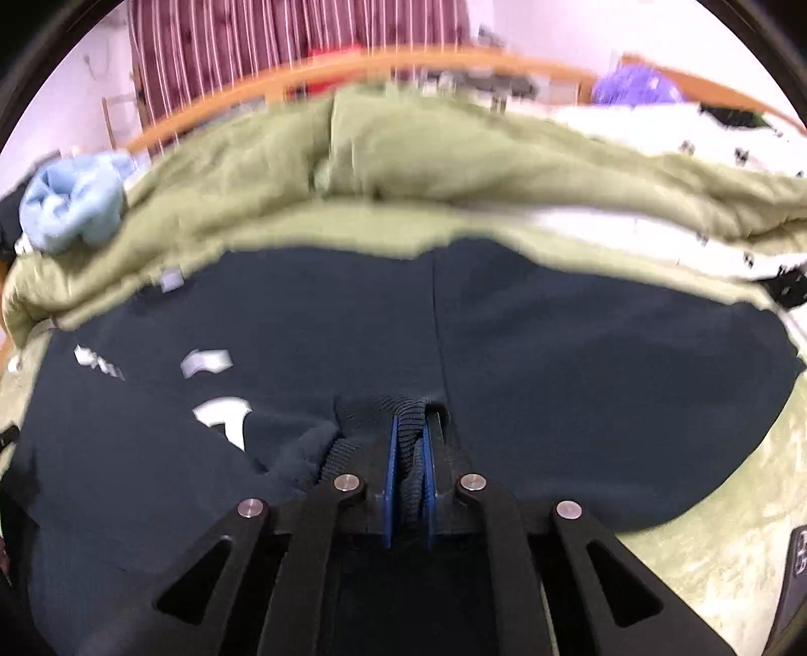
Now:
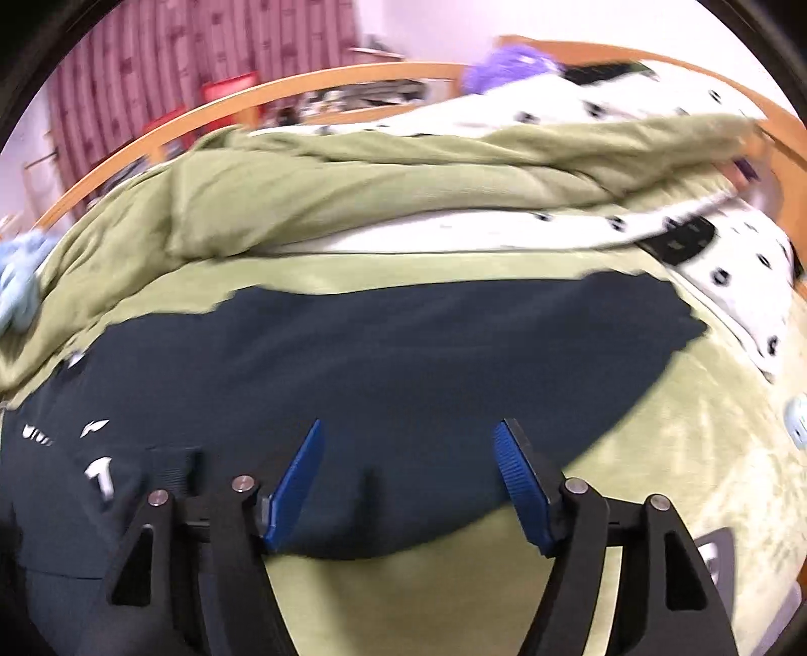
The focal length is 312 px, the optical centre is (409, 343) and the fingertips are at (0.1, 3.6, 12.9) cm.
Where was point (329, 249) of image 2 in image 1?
[522, 219]
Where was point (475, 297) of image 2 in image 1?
[675, 302]
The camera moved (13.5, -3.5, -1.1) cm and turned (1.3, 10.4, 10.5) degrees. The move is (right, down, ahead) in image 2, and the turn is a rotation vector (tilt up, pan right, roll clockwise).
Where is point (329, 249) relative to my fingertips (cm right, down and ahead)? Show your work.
Same point in image 1: (522, 219)
Lens distortion: too large to triangulate
Estimated depth ~ 33.6 cm
Right of the camera ~ -9.2 cm
Down from the camera ~ -10.8 cm
From the fingertips = (right, down, depth) - fingertips = (-9.2, -10.8, 33.6) - (0.1, 3.6, 12.9) = (-9.3, -14.4, 20.7) cm
Between the fingers? no
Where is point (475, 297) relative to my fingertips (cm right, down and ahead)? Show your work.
Same point in image 1: (675, 302)
Lens distortion: too large to triangulate
Estimated depth ~ 25.9 cm
Right of the camera = (x - centre x) * depth / focal length = (475 - 409) * 25.9 / 312 = 5.5 cm
Down from the camera = (y - centre y) * depth / focal length = (297 - 343) * 25.9 / 312 = -3.8 cm
From the fingertips = (right, down, depth) - fingertips = (5.5, -3.8, 25.9) - (0.1, 3.6, 12.9) = (5.4, -7.4, 13.0) cm
Between the fingers? no
